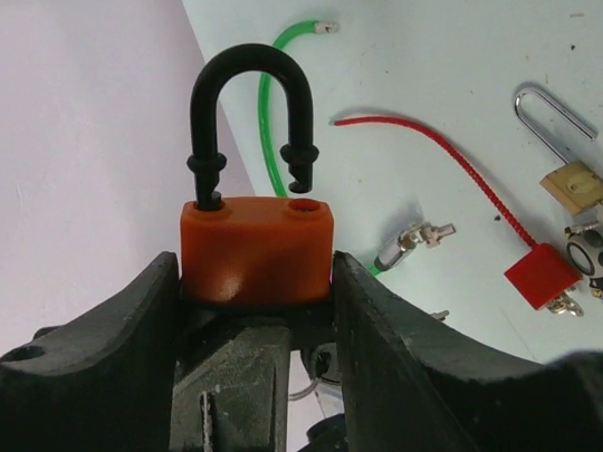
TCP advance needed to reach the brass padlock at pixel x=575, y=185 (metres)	0.09
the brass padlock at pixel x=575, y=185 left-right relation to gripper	right
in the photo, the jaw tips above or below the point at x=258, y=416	above
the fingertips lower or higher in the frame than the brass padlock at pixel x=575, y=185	lower
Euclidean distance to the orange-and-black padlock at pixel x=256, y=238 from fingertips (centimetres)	3
